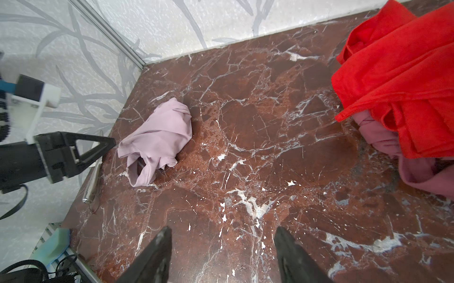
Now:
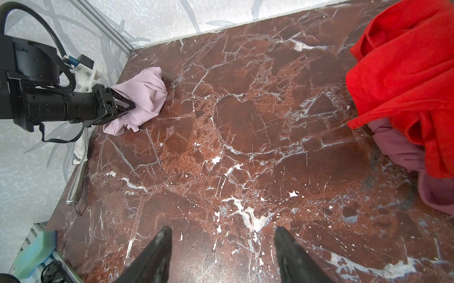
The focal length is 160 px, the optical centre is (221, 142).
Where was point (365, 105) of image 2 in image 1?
[348, 100]
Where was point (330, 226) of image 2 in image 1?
[324, 210]
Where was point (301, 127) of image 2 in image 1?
[297, 125]
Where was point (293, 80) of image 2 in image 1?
[289, 86]
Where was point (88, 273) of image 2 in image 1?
[100, 266]
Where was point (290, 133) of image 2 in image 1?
[287, 130]
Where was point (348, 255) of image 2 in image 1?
[341, 234]
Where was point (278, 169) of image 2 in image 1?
[277, 162]
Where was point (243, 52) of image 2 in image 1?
[245, 63]
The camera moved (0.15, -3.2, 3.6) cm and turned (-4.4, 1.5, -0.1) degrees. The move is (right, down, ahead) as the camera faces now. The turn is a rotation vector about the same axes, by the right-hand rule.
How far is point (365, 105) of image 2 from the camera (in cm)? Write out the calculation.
Match in image 1: (348, 100)
Lens distortion: small
Corrected for the turn = (348, 100) rotated by (4.4, -1.5, 0.1) degrees = (344, 88)
Parallax in x = 344 - 365 = -21 px
Pixels from centre = 344 - 221 = 123 px
Depth = (focal length * move right - pixels from centre * move ahead) / parallax = (160 * 0.15 - 123 * 3.6) / (-21) = (24 - 442.8) / (-21) = -418.8 / (-21) = 19.9 cm
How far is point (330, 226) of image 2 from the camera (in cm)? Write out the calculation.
Match in image 1: (324, 210)
Lens distortion: small, but non-square pixels can throw off triangulation
Estimated depth: about 22.8 cm
